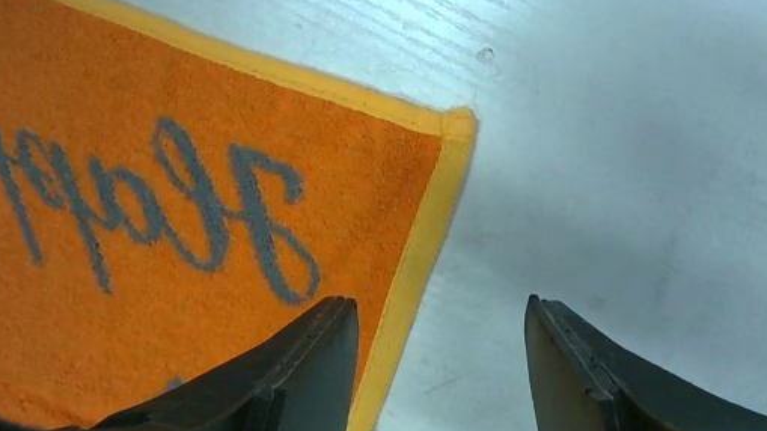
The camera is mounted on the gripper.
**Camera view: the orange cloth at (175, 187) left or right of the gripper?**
Left.

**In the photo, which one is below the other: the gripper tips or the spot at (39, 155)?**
The gripper tips.

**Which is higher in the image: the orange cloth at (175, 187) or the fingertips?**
The orange cloth at (175, 187).

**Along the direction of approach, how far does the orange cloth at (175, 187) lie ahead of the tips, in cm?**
5.9 centimetres.

